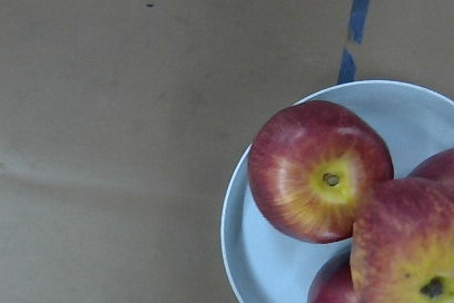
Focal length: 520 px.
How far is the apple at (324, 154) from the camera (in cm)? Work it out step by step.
Real size ≈ 7.1 cm
Endpoints: (273, 226), (354, 114)
Size in pixels = √((354 − 273)² + (226 − 114)²) = 138 px
Depth = focal length × real size / size in pixels = 520 × 7.1 / 138 = 26.8 cm
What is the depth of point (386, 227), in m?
0.228
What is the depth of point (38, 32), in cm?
31.9
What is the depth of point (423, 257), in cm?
22.0
